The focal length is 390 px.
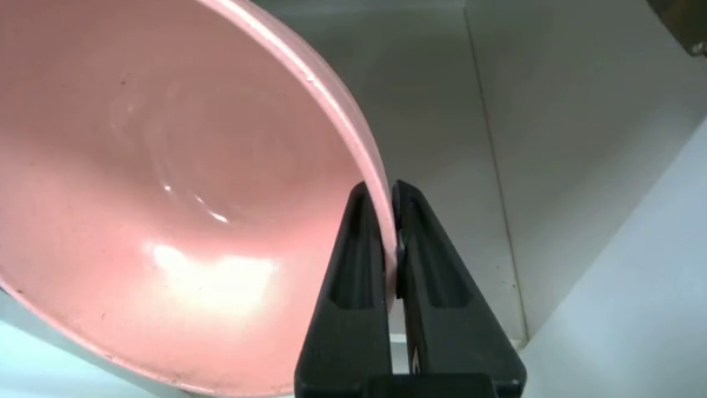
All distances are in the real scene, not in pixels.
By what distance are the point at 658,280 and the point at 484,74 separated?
305 mm

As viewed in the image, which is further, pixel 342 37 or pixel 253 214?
pixel 342 37

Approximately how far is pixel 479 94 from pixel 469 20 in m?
0.123

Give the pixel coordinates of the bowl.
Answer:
[162, 203]

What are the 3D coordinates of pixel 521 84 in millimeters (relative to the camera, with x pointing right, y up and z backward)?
(123, 83, -276)

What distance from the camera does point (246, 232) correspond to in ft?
0.531

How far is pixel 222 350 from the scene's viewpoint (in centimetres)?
14.9

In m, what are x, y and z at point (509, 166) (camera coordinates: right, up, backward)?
(0.126, 0.026, -0.305)

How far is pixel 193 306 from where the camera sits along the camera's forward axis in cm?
15.7

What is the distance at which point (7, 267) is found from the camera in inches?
5.30

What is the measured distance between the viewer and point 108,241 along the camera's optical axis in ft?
0.508

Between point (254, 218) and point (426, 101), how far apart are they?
283 mm

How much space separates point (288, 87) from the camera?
0.123m

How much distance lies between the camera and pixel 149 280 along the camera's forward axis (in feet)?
0.519

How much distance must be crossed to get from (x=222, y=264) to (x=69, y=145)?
0.072m

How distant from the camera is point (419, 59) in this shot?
1.431 feet

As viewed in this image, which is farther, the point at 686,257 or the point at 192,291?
the point at 192,291

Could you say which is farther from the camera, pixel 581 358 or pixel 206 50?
pixel 581 358
